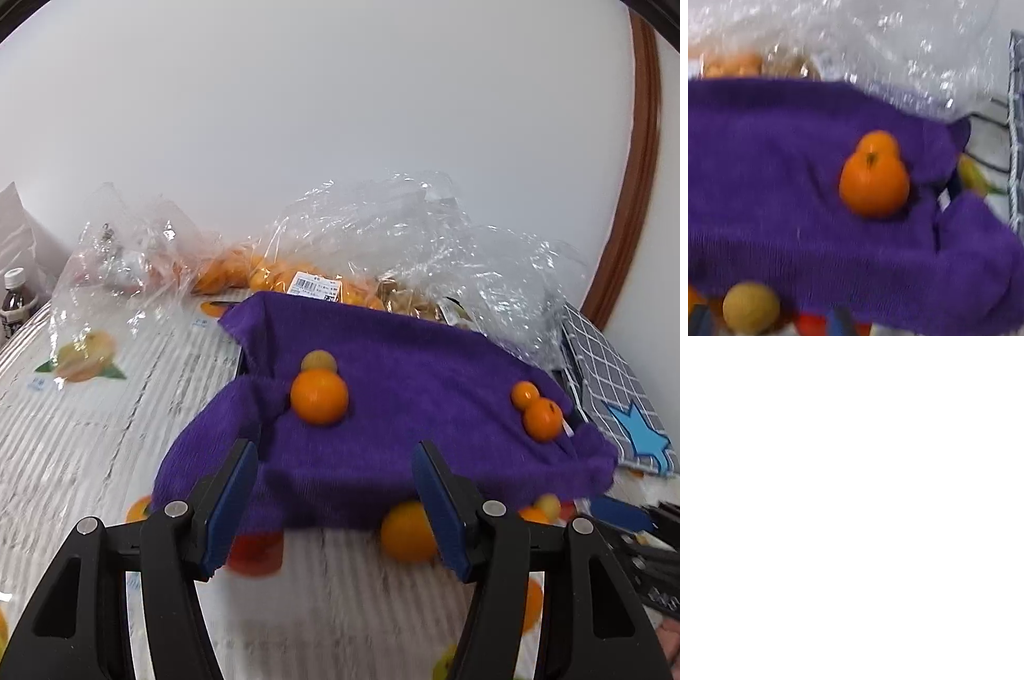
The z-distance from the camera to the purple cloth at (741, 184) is 22.2cm.
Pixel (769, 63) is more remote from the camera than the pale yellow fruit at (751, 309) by 23.8cm.
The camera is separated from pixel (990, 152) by 30.5cm.
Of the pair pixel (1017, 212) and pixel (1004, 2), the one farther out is pixel (1004, 2).
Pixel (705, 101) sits 30.5cm from the camera.
